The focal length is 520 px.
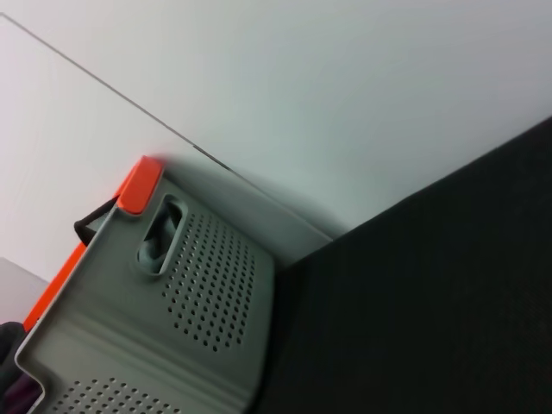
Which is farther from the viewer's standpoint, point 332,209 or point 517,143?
point 332,209

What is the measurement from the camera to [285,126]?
0.489m

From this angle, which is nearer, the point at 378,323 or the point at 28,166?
the point at 378,323

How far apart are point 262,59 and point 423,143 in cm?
15.9

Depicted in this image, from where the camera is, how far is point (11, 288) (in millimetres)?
763

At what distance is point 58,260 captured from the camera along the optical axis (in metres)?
0.749

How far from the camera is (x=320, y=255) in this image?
55.5 cm

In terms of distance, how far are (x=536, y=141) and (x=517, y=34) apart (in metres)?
0.079

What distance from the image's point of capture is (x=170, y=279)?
469mm

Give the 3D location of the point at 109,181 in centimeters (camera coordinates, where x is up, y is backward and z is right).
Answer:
(3.1, -61.0, -20.1)

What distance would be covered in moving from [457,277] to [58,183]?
48.5 cm

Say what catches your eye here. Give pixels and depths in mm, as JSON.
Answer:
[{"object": "pale wall", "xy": [345, 95], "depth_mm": 450}]

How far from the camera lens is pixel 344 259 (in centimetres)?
50.5

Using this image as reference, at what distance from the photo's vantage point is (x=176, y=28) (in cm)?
44.6

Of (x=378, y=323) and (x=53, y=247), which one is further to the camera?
(x=53, y=247)

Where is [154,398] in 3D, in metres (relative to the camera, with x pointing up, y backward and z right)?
(-0.157, -0.435, -0.105)

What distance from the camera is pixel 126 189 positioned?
494 mm

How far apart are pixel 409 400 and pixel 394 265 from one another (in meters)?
0.126
